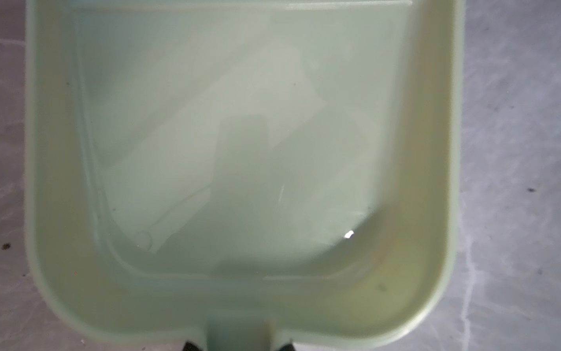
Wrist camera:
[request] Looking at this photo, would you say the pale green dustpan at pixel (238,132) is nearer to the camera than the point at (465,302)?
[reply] Yes.
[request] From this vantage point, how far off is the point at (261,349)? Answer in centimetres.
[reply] Maybe 7.4 centimetres.
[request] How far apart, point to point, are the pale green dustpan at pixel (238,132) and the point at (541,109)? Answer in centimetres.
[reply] I get 10.4 centimetres.
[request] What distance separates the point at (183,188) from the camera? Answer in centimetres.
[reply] That's 9.2 centimetres.
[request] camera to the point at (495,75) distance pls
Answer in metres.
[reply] Its depth is about 0.104 metres.
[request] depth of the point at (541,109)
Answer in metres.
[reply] I'd say 0.107 metres.
